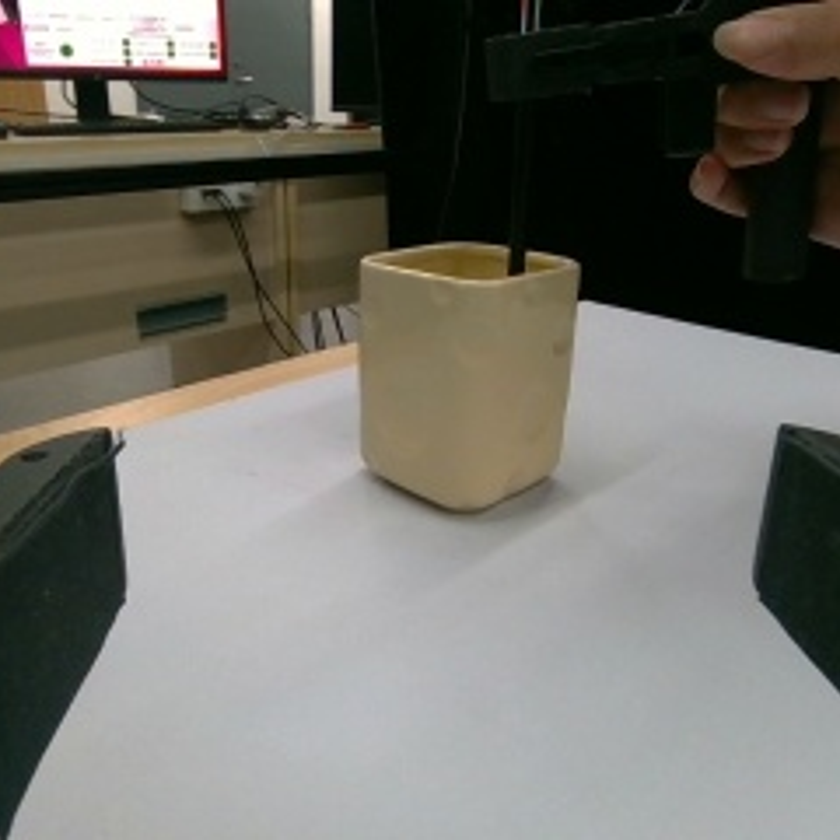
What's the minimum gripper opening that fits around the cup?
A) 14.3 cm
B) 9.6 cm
B
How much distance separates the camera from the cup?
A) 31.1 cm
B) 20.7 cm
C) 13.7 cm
A
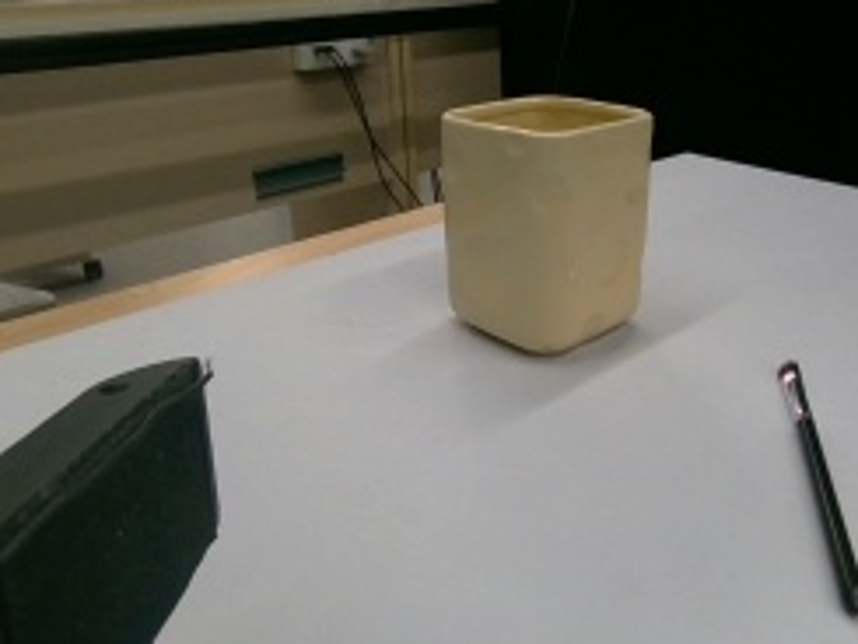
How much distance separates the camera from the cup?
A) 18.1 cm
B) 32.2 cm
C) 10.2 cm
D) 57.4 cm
B
